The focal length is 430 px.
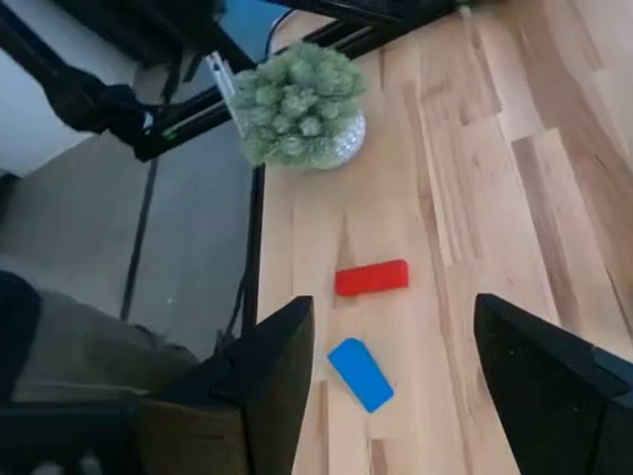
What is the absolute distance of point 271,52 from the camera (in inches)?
27.83

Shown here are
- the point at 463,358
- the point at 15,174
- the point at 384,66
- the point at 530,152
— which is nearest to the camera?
the point at 463,358

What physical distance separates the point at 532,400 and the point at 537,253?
0.32m

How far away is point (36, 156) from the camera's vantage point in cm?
330.3

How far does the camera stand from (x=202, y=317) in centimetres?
192.4

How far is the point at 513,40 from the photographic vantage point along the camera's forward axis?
0.45m

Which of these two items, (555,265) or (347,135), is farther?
(347,135)

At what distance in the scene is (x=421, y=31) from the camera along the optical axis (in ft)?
1.77

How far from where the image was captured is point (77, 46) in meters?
2.98

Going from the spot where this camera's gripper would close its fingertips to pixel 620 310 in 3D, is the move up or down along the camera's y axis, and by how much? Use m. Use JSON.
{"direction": "down", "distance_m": 0.037}

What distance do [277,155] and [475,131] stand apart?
0.689 feet

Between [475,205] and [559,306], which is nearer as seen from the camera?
[559,306]

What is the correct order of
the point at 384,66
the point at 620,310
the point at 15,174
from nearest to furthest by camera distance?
the point at 620,310
the point at 384,66
the point at 15,174

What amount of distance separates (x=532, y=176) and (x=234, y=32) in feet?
1.48

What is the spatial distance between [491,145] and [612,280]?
0.17 metres

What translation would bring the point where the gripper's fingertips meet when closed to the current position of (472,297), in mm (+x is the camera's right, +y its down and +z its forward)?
(119, 35, 264)

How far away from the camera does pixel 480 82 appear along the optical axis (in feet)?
1.50

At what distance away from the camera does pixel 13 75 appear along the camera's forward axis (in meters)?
2.88

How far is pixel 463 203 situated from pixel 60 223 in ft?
10.53

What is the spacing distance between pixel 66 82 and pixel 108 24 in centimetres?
271.7

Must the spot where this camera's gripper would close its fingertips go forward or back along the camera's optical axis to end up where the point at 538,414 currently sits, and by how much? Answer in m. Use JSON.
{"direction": "back", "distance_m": 0.036}

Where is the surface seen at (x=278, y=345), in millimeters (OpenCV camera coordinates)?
(-7, 19, 78)

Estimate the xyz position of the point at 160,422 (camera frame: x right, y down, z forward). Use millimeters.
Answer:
(-15, 17, 42)

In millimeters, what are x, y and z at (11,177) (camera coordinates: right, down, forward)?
(-2450, -485, 3677)

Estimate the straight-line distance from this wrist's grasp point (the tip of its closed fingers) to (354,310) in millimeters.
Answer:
332

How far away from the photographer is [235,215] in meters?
2.08

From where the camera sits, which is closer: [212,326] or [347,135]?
[347,135]
